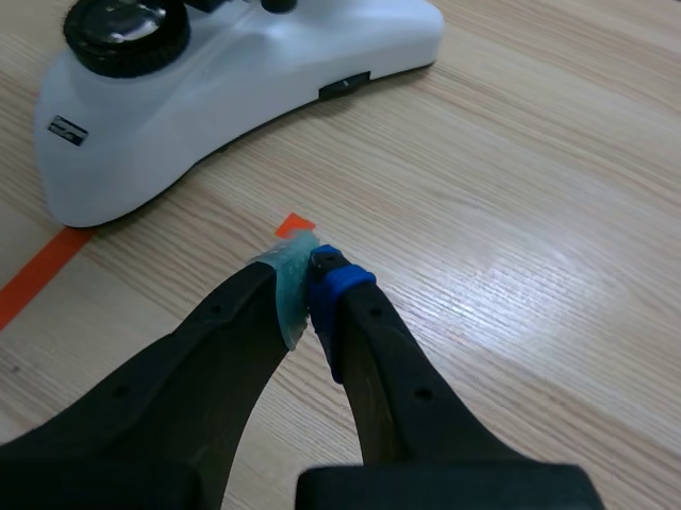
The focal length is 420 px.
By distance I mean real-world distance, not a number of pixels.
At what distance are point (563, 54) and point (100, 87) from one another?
352 millimetres

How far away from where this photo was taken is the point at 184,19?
232 millimetres

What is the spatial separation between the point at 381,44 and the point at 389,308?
254 millimetres

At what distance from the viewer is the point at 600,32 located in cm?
36.5

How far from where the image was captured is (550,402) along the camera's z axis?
0.231m

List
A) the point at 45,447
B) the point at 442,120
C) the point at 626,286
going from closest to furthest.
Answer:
the point at 45,447, the point at 626,286, the point at 442,120

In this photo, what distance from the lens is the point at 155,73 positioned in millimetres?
224

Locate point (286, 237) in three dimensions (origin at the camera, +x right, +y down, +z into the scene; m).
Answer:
(-0.039, -0.010, 0.266)

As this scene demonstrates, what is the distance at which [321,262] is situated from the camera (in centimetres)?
11.1

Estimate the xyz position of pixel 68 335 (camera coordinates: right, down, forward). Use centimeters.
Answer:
(-15.8, 4.7, 23.3)

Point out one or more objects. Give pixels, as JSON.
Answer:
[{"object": "orange tape square", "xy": [295, 225]}]

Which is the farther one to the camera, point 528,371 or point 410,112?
point 410,112

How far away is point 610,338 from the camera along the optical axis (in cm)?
24.8

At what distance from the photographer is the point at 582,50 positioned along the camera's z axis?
1.162ft

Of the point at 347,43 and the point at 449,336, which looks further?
the point at 347,43

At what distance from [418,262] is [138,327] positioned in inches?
6.71

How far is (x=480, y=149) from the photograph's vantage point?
30.4 centimetres

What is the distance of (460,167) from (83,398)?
27.5cm
